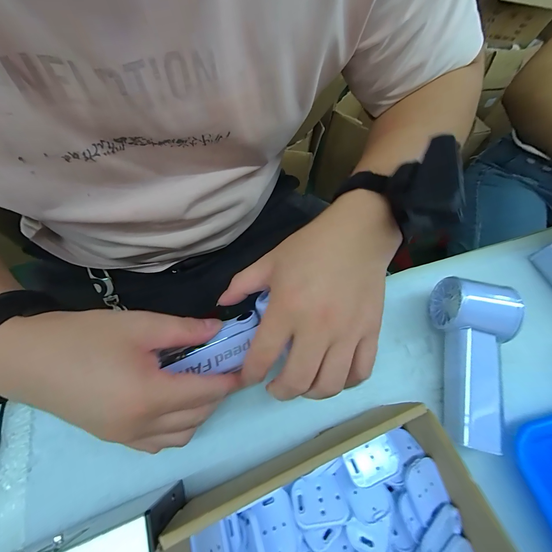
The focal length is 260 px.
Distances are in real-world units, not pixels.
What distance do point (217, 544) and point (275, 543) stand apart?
0.127 feet

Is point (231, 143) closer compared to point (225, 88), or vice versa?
point (225, 88)

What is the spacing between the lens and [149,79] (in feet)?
0.54

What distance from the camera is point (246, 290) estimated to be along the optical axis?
0.22 metres

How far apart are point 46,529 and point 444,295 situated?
1.260 ft

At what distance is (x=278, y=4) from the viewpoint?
155 mm

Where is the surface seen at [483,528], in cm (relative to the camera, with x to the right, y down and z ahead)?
(13.2, 16.0, 16.4)

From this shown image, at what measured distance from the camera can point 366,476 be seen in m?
0.18

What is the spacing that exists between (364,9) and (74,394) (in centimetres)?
31.0

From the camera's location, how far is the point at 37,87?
15.4cm

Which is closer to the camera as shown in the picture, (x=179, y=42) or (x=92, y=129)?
(x=179, y=42)

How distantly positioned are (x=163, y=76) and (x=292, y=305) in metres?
0.17

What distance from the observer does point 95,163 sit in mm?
199

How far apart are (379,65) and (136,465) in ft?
1.27

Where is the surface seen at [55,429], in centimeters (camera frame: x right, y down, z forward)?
(-18.8, 13.1, 22.0)

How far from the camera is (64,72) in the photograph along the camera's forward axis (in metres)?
0.15

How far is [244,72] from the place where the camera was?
0.588ft

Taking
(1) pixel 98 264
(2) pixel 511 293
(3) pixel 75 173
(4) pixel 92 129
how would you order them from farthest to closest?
(1) pixel 98 264, (2) pixel 511 293, (3) pixel 75 173, (4) pixel 92 129

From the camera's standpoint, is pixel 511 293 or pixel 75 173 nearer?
pixel 75 173

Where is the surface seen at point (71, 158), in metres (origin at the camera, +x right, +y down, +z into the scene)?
(-0.152, -0.088, 0.192)

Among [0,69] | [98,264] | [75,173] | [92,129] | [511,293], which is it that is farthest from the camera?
[98,264]

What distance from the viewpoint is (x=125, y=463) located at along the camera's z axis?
213mm

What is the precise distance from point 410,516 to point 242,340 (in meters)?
0.17
